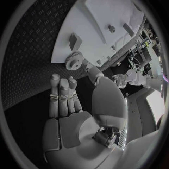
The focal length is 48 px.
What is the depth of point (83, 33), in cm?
8.0
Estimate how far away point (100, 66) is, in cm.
40.9
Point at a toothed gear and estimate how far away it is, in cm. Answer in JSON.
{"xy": [74, 60], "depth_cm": 12.2}
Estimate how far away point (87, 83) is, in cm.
89.8
